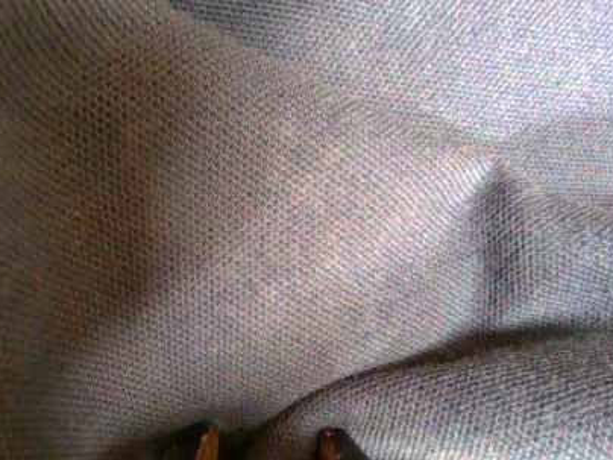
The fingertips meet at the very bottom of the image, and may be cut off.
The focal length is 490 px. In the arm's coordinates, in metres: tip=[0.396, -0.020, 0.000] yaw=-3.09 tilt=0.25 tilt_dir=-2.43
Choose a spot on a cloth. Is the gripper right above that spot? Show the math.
Cloth: at (278, 219)
Where the gripper would land: (263, 449)
Offset right in the picture: about 0.001 m
Offset up in the picture: about 0.045 m
Picture right, in the arm's axes = (cos(yaw), sin(yaw)) = (cos(-3.09), sin(-3.09)) = (-0.999, -0.052)
Picture up, in the arm's axes = (-sin(yaw), cos(yaw)) = (0.052, -0.999)
Move = offset right * picture right + offset up * picture up = 0.001 * (-0.999, -0.052) + 0.045 * (0.052, -0.999) = (0.001, -0.045) m
New position = tip + move = (0.396, -0.020) + (0.001, -0.045) = (0.397, -0.065) m
Distance to move = sqrt(0.001^2 + (-0.045)^2) = 0.045 m
Lined up (within 0.02 m)? 0.045 >= 0.02, so no
